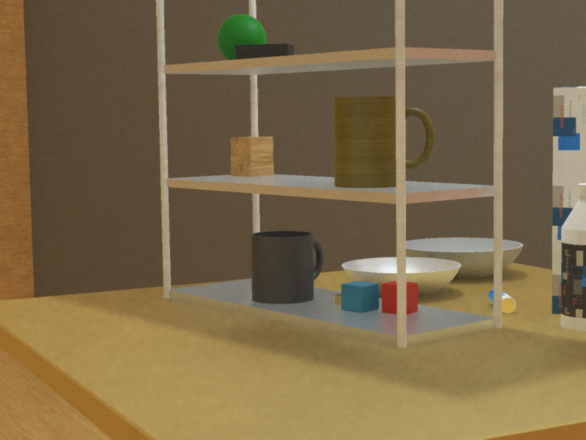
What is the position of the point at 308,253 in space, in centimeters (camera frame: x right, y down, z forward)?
(1.9, 4.3, 143.6)

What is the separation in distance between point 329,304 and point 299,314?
0.260 feet

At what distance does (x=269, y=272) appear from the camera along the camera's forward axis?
1424 millimetres

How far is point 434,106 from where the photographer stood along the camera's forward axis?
4632 millimetres

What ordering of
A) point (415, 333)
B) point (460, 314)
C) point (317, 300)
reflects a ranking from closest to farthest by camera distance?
point (415, 333) → point (460, 314) → point (317, 300)

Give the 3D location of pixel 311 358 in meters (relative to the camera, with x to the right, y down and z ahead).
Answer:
(0.019, 0.143, 1.156)

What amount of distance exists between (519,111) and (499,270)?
128.85 inches

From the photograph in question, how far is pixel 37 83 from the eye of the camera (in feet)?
18.40

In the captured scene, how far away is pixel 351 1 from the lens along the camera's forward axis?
4.76 meters

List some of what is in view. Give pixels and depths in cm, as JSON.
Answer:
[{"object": "block", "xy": [360, 296], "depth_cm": 135.2}]

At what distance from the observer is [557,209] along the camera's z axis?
54.16 inches

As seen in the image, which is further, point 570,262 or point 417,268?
point 417,268

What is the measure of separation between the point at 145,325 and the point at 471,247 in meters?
0.66

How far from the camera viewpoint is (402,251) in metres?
1.19

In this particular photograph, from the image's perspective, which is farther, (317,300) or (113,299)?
(113,299)

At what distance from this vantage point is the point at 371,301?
1.36m

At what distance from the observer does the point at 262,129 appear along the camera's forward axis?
5024mm

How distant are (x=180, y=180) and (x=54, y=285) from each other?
431.2 cm
